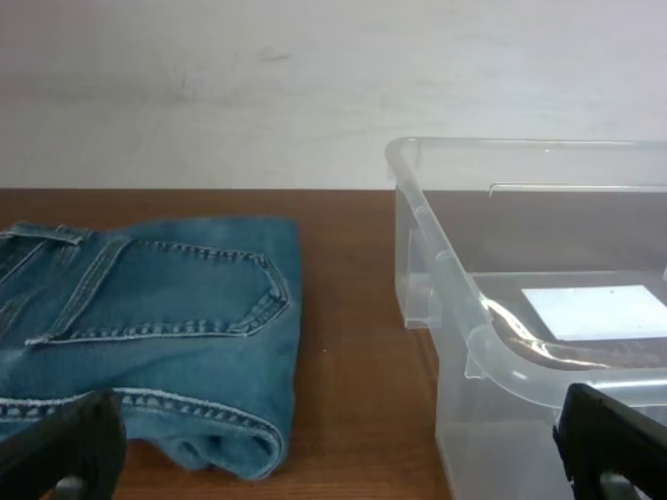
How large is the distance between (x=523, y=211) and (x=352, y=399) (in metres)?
0.235

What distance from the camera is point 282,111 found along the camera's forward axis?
1.892ft

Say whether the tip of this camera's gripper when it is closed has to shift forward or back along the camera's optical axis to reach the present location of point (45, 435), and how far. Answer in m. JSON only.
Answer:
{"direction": "back", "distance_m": 0.022}

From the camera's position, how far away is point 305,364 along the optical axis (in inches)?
13.38

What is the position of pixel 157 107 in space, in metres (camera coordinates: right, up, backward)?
(-0.220, 0.178, -0.569)

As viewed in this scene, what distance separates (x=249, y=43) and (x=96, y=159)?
25.4cm

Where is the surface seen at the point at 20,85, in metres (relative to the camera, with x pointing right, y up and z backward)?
(-0.378, 0.199, -0.550)

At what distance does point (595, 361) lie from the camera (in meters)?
0.341

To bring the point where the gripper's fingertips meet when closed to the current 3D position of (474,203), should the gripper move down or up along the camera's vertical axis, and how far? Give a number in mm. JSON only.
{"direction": "up", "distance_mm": 76}

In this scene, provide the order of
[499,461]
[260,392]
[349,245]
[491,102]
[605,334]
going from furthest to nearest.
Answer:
[491,102] → [349,245] → [605,334] → [260,392] → [499,461]

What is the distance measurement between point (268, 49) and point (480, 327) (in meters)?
0.476

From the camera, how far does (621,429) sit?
73mm

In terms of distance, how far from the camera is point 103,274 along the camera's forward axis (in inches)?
13.37

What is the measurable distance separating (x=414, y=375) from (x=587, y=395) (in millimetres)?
256

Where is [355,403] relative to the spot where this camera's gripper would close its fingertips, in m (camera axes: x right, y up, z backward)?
(0.013, -0.071, -0.213)

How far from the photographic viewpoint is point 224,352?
0.901 ft

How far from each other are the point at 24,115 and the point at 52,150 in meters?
0.049

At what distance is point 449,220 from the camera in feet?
1.349

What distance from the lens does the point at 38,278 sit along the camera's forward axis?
0.337m

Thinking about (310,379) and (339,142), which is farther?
(339,142)

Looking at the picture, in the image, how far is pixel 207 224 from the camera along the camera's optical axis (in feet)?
1.394

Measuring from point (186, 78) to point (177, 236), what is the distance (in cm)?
24.9

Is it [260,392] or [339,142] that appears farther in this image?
[339,142]

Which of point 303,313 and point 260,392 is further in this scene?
point 303,313

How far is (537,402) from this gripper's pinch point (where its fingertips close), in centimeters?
8.5

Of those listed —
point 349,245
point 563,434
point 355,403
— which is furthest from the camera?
point 349,245

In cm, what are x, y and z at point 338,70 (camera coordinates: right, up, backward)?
(0.6, 22.1, -55.4)
